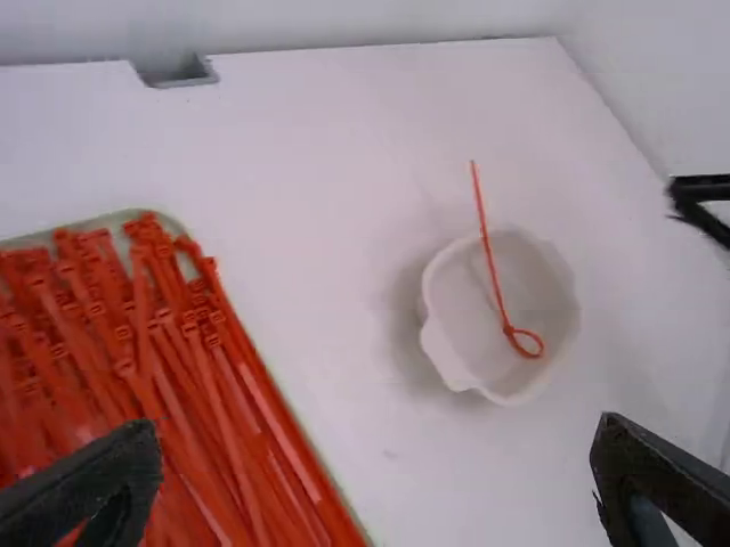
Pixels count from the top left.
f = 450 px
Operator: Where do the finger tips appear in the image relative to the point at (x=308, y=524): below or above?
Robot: above
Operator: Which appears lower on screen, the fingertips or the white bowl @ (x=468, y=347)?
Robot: the fingertips
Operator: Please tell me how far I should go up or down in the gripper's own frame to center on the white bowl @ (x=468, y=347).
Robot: down 166 millimetres
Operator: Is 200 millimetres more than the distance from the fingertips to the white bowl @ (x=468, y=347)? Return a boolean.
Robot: false
